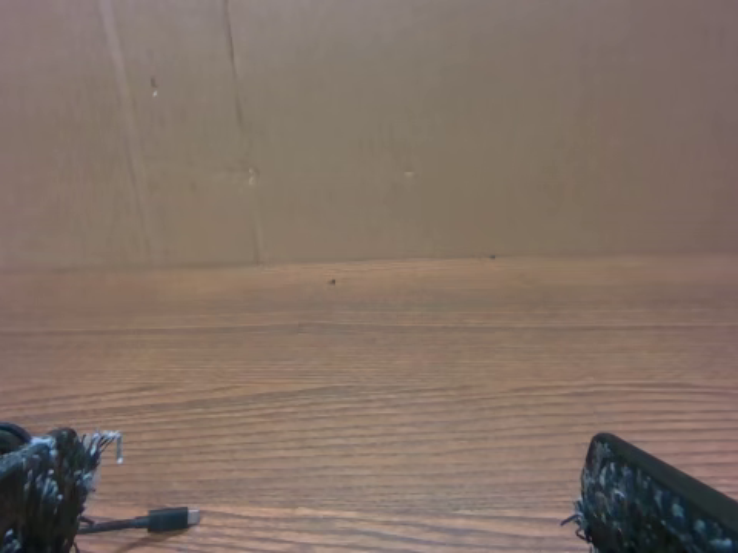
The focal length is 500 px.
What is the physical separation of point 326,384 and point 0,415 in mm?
269

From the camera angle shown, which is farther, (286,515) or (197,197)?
(197,197)

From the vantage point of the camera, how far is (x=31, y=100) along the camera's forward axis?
571 millimetres

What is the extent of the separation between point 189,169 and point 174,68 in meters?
0.115

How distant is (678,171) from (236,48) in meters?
0.514

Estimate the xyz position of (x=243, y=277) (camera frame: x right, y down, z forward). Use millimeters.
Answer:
(-155, 1, 611)

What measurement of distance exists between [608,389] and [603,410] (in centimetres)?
2.7

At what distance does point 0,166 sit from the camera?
23.81 inches

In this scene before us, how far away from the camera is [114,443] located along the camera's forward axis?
358mm

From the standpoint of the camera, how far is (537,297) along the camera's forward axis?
20.68 inches

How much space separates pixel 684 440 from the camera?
0.340m

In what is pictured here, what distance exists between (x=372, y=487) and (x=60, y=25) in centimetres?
58.8

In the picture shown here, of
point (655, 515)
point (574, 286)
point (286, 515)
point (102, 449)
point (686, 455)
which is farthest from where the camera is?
point (574, 286)

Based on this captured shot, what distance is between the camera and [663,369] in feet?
1.348

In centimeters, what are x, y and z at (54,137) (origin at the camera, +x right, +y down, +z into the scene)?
(-38.6, -17.1, 58.7)

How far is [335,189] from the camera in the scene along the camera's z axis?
599 mm

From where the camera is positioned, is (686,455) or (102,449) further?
(102,449)

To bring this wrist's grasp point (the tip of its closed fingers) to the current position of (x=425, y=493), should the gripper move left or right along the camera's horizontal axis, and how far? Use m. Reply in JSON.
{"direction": "right", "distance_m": 0.039}

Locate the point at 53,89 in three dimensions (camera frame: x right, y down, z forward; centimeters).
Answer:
(-37.4, -22.1, 56.5)

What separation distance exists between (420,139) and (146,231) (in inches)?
14.34

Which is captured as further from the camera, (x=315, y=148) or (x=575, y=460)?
(x=315, y=148)

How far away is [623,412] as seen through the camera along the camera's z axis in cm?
36.7

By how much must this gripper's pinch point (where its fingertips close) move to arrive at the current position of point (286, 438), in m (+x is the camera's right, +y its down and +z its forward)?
(-0.054, 0.082, 0.262)

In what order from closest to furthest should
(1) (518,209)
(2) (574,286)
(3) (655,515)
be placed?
(3) (655,515), (2) (574,286), (1) (518,209)

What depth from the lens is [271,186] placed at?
1.974ft

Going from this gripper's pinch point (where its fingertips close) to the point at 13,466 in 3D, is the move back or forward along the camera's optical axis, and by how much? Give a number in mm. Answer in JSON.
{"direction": "back", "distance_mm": 24}

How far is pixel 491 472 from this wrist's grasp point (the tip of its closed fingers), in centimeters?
25.9
